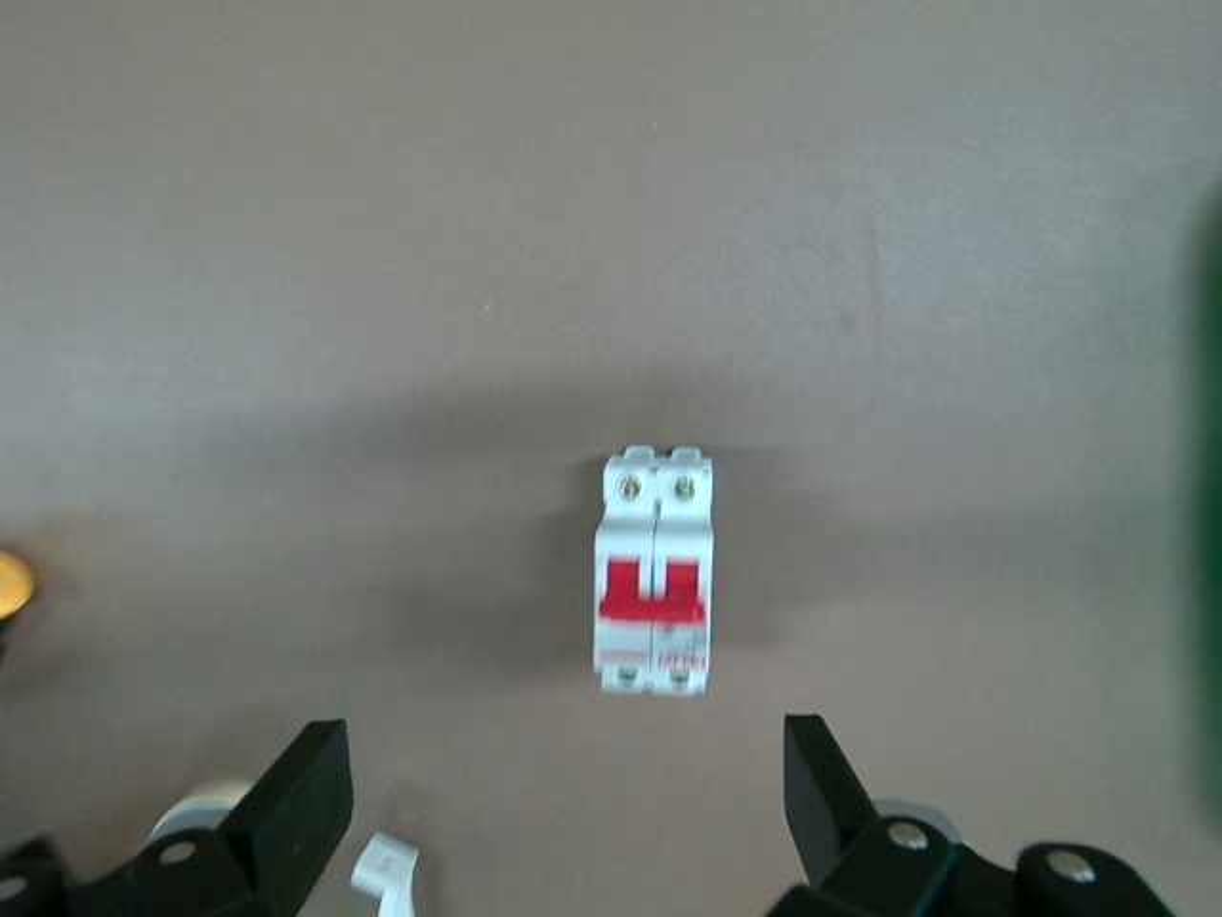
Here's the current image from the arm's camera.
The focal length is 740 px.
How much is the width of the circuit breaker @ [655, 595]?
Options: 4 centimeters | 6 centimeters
4 centimeters
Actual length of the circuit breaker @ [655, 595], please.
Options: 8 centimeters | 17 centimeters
8 centimeters
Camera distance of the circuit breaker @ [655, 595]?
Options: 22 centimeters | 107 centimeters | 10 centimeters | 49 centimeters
22 centimeters
